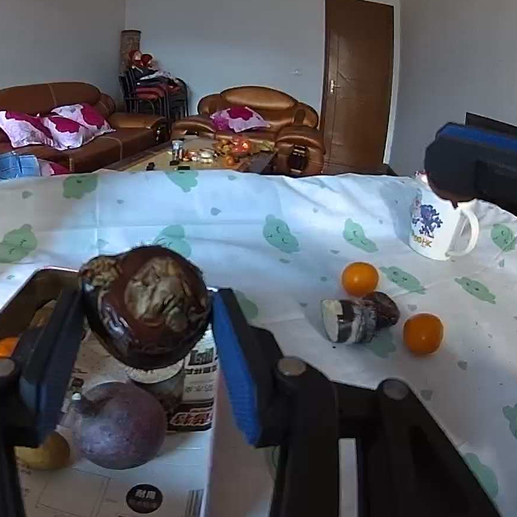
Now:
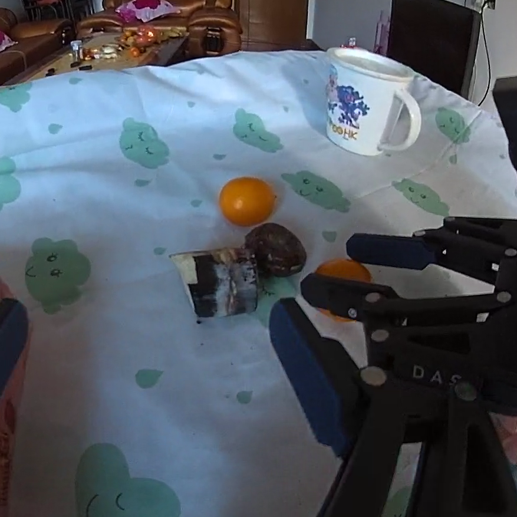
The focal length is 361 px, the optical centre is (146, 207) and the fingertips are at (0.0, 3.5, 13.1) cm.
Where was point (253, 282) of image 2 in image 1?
[373, 318]
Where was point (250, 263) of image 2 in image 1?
[372, 307]
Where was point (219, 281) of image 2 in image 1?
[355, 315]
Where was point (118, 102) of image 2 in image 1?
[263, 200]
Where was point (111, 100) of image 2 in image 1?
[258, 198]
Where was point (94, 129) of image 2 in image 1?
[244, 218]
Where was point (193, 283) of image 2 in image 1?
[340, 314]
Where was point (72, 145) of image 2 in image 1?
[228, 227]
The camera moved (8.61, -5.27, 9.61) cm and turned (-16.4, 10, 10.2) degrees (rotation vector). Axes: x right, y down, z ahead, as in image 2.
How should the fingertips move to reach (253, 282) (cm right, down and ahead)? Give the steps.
Match in image 1: (373, 318)
Lens distortion: too large to triangulate
Depth ≈ 17.7 cm
Right of the camera ≈ 5.5 cm
Down from the camera ≈ 3.8 cm
Offset = (right, down, depth) - fingertips = (5.5, 3.8, 17.7) - (0.0, 3.5, 13.1) = (5.5, 0.3, 4.6) cm
Would the fingertips close on that exact spot? no
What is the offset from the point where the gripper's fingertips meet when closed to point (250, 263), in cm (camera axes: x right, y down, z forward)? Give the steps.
Match in image 1: (372, 307)
Lens distortion: too large to triangulate
Depth ≈ 18.1 cm
Right of the camera ≈ 5.4 cm
Down from the camera ≈ 2.9 cm
Offset = (right, down, depth) - fingertips = (5.4, 2.9, 18.1) - (0.0, 3.5, 13.1) = (5.4, -0.6, 5.0) cm
Would the fingertips close on that exact spot? no
